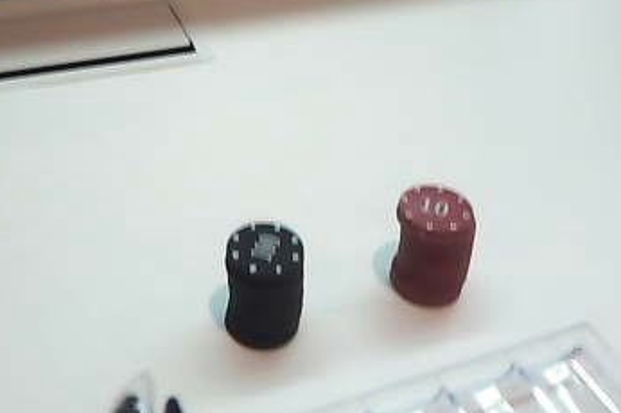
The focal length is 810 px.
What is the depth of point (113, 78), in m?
0.62
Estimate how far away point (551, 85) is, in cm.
63.2
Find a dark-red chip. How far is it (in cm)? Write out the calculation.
Location: (437, 218)
Endpoints: (427, 305), (439, 185)
Apparent size = √((439 − 427)² + (305 − 185)²) = 121 px
Actual size ≈ 6.5 cm
Depth = focal length × actual size / apparent size = 810 × 6.5 / 121 = 43.5 cm
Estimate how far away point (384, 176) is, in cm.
53.4
